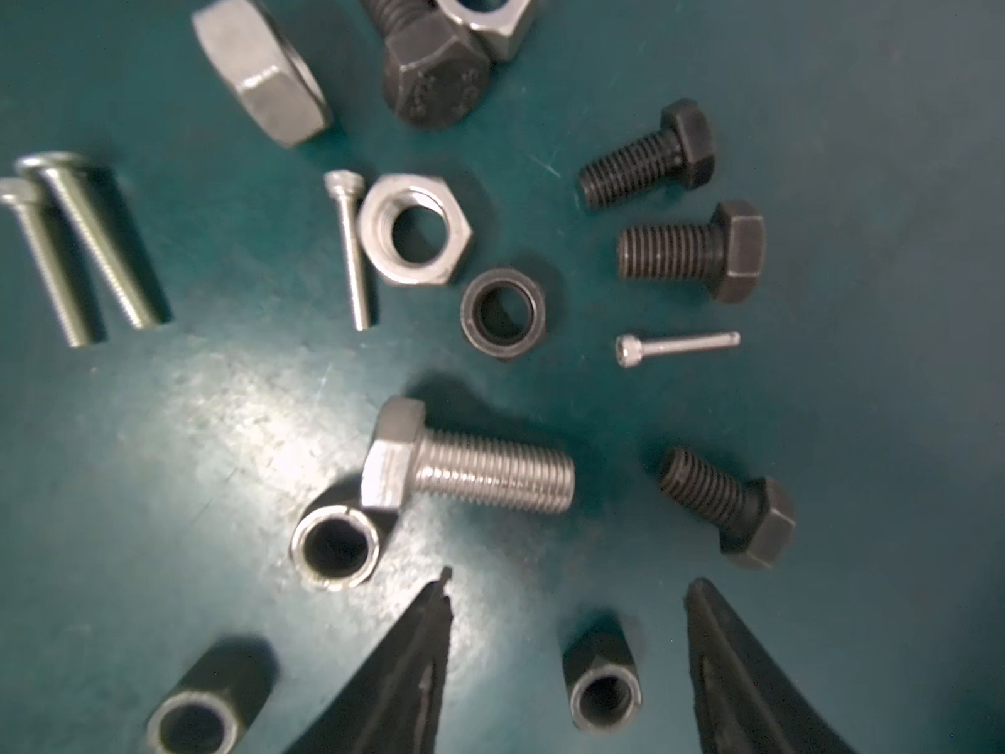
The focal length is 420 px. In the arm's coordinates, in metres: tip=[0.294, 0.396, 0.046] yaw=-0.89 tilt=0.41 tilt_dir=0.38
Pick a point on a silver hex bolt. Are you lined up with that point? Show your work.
Silver hex bolt: at (478, 470)
Going straight down, the gripper lands at: (545, 542)
Gap right in the picture ≈ -0.018 m
Gap up in the picture ≈ 0.026 m
Picture right, in the arm's axes = (cos(yaw), sin(yaw)) = (cos(-0.89), sin(-0.89)) = (0.629, -0.777)
Picture up, in the arm's axes = (-sin(yaw), cos(yaw)) = (0.777, 0.629)
Move = gap right × picture right + gap up × picture up = -0.018 × (0.629, -0.777) + 0.026 × (0.777, 0.629) = (0.009, 0.030) m
Target = tip + move = (0.294, 0.396) + (0.009, 0.030) = (0.303, 0.426) m
Distance to move = √(0.009² + 0.030²) = 0.031 m
Lined up (within 0.02 m)? 0.031 ≥ 0.02, so no
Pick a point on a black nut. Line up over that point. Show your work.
Black nut: at (602, 682)
Going straight down, the gripper lands at: (545, 542)
Gap right in the picture ≈ 0.016 m
Gap up in the picture ≈ -0.039 m
Picture right, in the arm's axes = (cos(yaw), sin(yaw)) = (cos(-0.89), sin(-0.89)) = (0.629, -0.777)
Picture up, in the arm's axes = (-sin(yaw), cos(yaw)) = (0.777, 0.629)
Move = gap right × picture right + gap up × picture up = 0.016 × (0.629, -0.777) + (-0.039) × (0.777, 0.629) = (-0.020, -0.037) m
Target = tip + move = (0.294, 0.396) + (-0.020, -0.037) = (0.274, 0.359) m
Distance to move = √((-0.020)² + (-0.037)²) = 0.042 m
Lined up already (within 0.02 m)? 0.042 ≥ 0.02, so no
